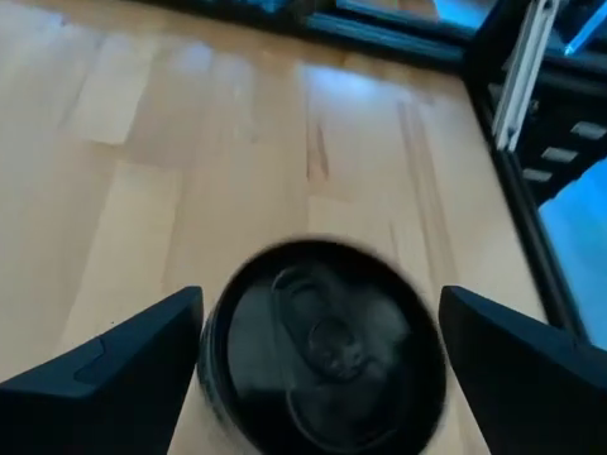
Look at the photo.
[INFO] estimated depth of the surface at (228,267): 26 cm
[INFO] estimated depth of the surface at (37,396): 4 cm
[INFO] estimated depth of the surface at (63,182): 26 cm
